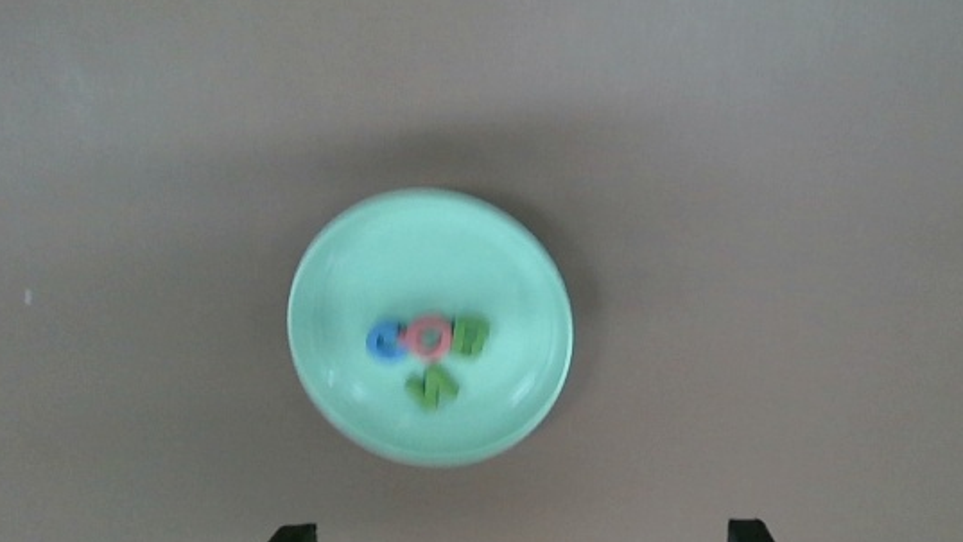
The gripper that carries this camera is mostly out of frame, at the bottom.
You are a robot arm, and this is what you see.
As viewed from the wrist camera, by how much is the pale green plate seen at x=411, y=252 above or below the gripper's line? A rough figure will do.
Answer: 42 mm up
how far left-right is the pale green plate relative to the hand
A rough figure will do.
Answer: 96 mm left
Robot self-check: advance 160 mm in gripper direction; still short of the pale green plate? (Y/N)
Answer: Y
